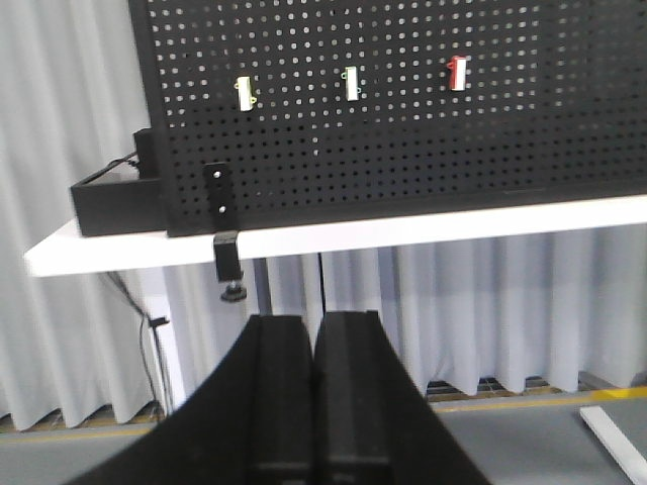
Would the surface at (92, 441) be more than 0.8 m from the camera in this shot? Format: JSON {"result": true}
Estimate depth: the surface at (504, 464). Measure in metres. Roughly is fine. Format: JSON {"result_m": 1.3}
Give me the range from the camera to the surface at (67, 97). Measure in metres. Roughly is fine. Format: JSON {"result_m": 1.3}
